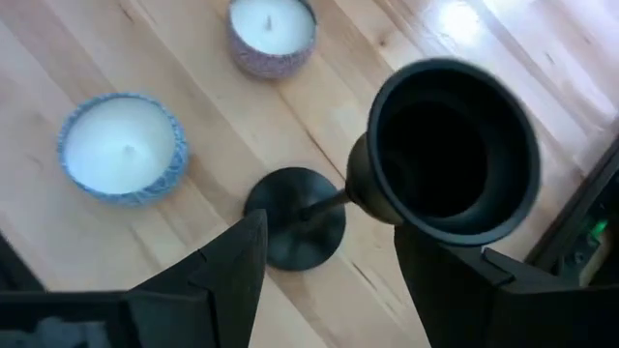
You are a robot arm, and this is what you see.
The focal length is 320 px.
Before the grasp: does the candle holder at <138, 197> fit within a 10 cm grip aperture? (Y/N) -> Y
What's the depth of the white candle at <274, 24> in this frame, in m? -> 0.208 m
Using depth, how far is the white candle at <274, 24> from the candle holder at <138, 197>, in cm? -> 13.7 cm
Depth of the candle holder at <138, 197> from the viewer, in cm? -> 16.9 cm
